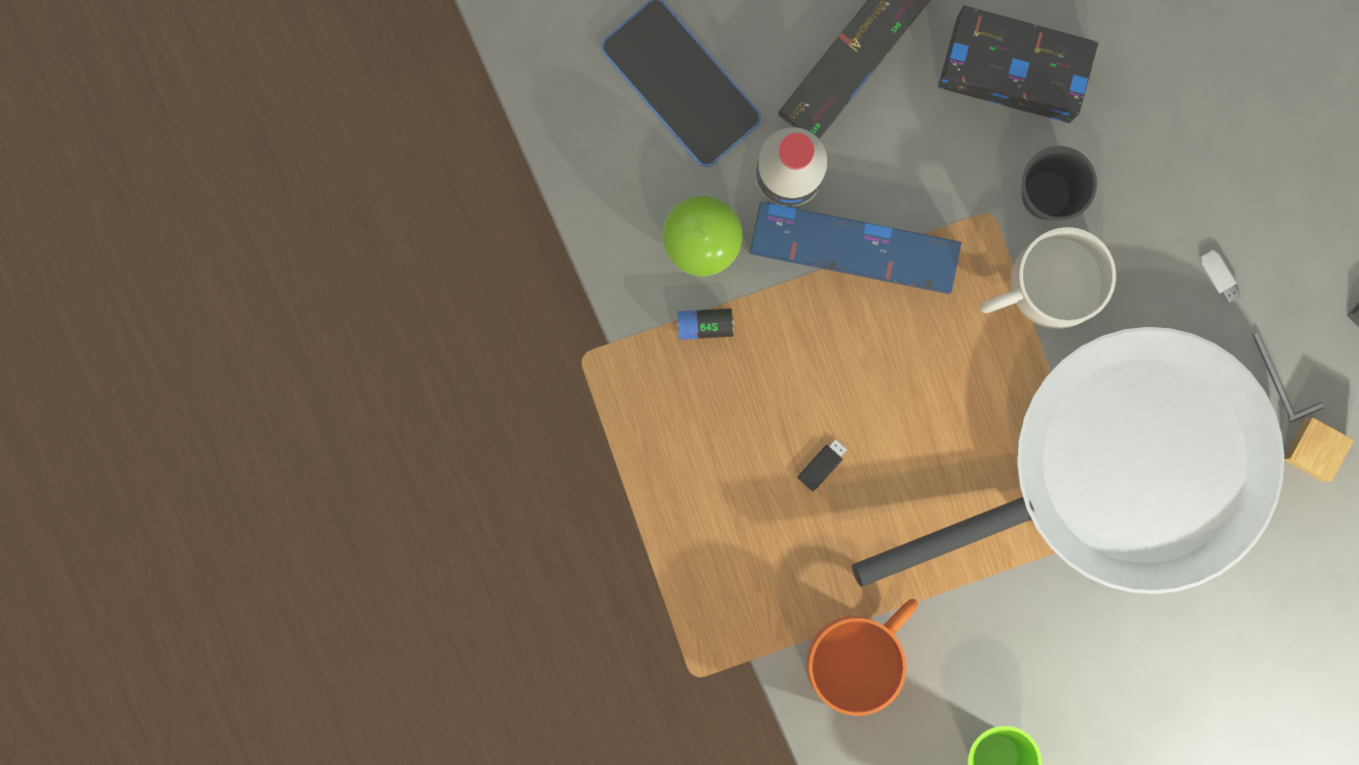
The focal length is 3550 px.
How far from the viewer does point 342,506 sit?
4029mm

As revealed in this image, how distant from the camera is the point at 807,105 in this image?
3.216m

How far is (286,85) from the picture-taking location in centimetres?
404.8

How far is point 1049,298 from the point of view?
323.9cm

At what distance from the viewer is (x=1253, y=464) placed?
3224mm

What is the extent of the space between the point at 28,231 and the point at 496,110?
0.550 meters

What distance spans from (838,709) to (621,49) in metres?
0.632

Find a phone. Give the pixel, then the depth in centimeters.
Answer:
(680, 83), 324.2 centimeters

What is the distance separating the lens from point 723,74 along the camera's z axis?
3.243 m

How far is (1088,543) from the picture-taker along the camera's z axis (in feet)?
10.597

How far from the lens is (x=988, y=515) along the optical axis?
318.6 centimetres

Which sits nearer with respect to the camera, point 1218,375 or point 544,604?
point 1218,375

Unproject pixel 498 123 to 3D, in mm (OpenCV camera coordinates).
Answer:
(-206, -295, 4047)

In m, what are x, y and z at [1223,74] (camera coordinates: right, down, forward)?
(0.498, -0.282, 3.252)

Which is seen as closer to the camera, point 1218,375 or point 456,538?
point 1218,375

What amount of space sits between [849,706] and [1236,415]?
440 millimetres

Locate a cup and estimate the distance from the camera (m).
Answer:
(1058, 183), 3.243 m

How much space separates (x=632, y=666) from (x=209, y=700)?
481mm

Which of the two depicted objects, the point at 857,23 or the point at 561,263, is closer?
the point at 857,23
